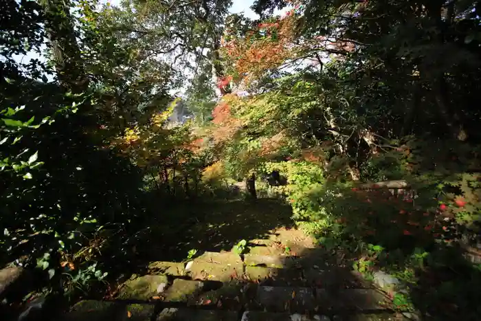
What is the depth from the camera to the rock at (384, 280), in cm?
255.1
